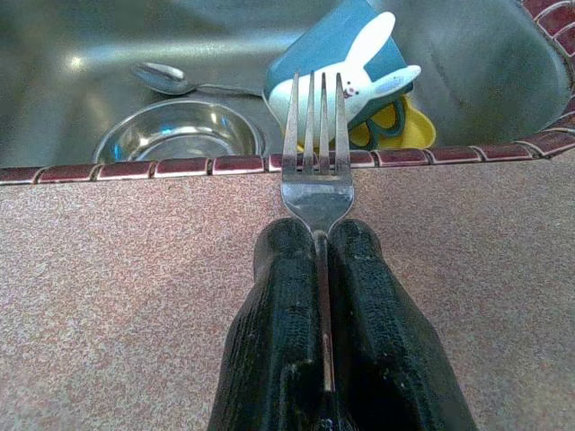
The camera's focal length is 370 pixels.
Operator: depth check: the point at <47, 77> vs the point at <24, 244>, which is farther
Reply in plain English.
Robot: The more distant is the point at <47, 77>.
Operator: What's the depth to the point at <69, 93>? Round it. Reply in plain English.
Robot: Looks like 15 inches.
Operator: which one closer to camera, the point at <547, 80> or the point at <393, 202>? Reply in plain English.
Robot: Pretty sure it's the point at <393, 202>.
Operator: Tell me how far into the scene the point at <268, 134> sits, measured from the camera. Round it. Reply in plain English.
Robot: The depth is 14 inches.
